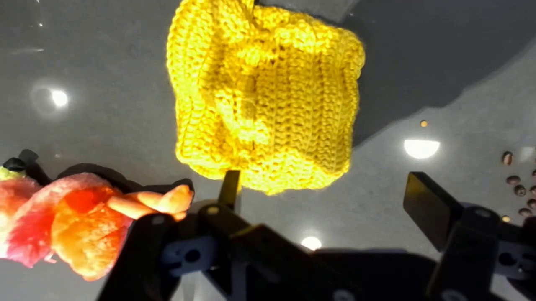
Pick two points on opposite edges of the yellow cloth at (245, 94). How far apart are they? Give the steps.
Actual size ≈ 15.6 cm
Endpoints: (172, 84), (356, 111)
Apparent size = √((356 - 172)² + (111 - 84)²) = 186 px
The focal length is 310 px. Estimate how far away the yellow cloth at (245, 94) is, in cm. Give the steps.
Depth = focal length · actual size / apparent size = 310 · 15.6 / 186 = 26.0 cm
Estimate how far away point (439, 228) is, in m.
0.130
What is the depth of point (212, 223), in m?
0.108
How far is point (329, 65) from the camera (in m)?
0.244
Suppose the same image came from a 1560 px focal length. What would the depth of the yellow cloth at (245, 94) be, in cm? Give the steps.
Depth = focal length · actual size / apparent size = 1560 · 15.6 / 186 = 130.8 cm
